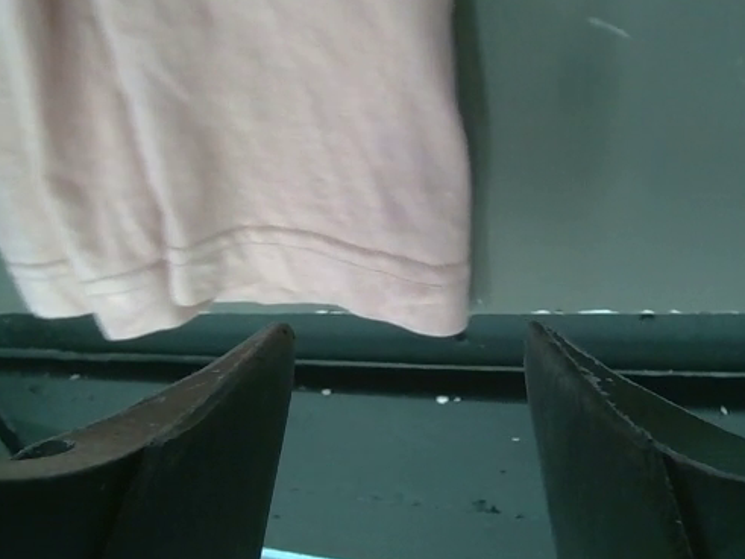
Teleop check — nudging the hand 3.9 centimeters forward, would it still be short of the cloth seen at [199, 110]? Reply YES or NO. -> YES
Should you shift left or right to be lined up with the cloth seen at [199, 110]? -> left
